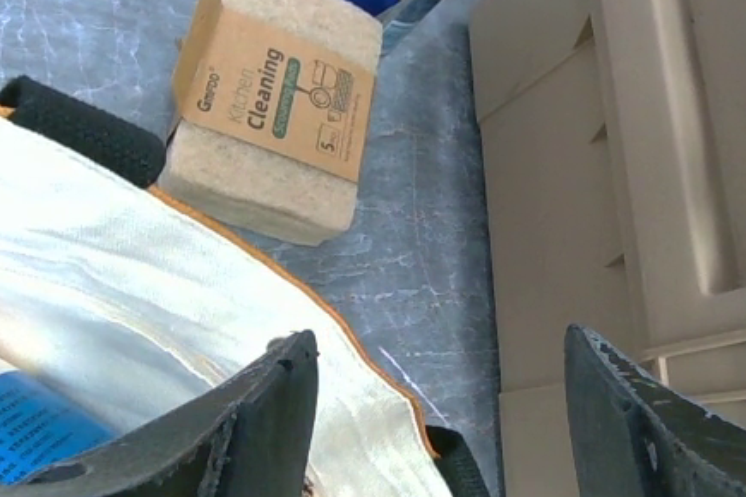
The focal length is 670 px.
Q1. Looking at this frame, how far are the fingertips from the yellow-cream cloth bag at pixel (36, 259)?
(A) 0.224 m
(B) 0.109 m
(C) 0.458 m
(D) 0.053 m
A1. B

